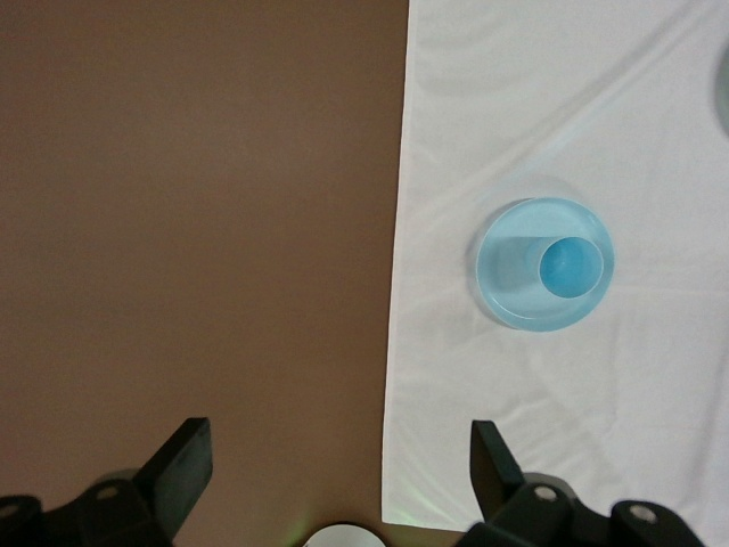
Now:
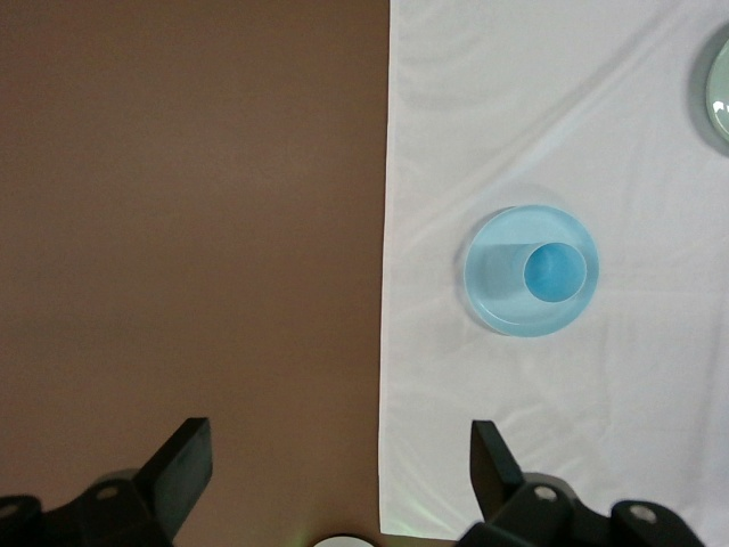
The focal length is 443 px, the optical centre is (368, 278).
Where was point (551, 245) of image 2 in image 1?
[568, 240]
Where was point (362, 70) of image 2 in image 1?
[379, 51]
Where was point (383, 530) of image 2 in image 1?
[384, 519]
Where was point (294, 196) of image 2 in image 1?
[304, 181]
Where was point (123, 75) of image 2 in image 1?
[128, 49]
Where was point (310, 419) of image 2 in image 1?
[314, 409]
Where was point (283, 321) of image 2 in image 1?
[289, 309]
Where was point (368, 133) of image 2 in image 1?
[383, 118]
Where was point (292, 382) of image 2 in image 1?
[297, 370]
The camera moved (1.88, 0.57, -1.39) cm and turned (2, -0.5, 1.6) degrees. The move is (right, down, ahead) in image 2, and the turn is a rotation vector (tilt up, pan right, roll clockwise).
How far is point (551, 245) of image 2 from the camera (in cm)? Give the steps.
Match in image 1: (568, 240)
Lens distortion: small
Without the rotation = (568, 240) rotated by (-2, 0.5, -1.6) degrees = (571, 250)
Disparity in x = 571 − 551 = 20 px
Pixels from centre = 571 − 368 = 203 px
Depth = (focal length × move right − pixels from centre × move ahead) / disparity = (443 × 1.88 − 203 × (-1.39)) / 20 = (832.84 − (-282.17)) / 20 = 1115.01 / 20 = 55.8 cm
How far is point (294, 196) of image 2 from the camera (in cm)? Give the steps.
Match in image 1: (304, 181)
Lens distortion: small
Without the rotation = (304, 181) rotated by (-2, 0.5, -1.6) degrees = (306, 199)
Disparity in x = 306 − 294 = 12 px
Pixels from centre = 306 − 368 = -62 px
Depth = (focal length × move right − pixels from centre × move ahead) / disparity = (443 × 1.88 − (-62) × (-1.39)) / 12 = (832.84 − 86.18) / 12 = 746.66 / 12 = 62.2 cm
